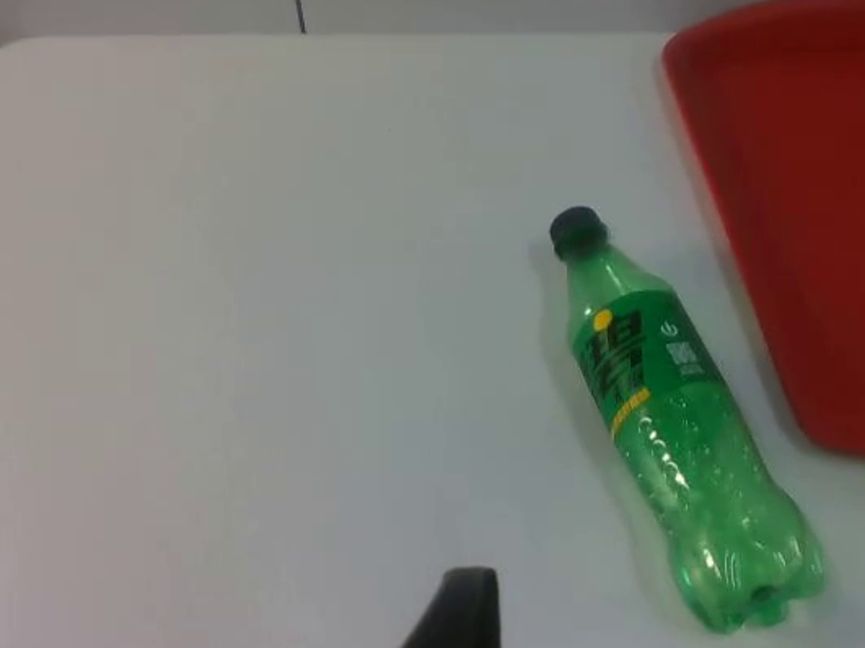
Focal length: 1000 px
What's the depth of the smaller green plastic bottle located at <676, 429> in this frame in mm?
446 millimetres or so.
real length of the smaller green plastic bottle located at <676, 429> in mm?
Somewhere around 241 millimetres.
What's the actual width across the smaller green plastic bottle located at <676, 429> in mm?
Around 59 millimetres across.
i need the depth for the dark green label located at <639, 365>
Answer in mm.
It's roughly 461 millimetres from the lens.
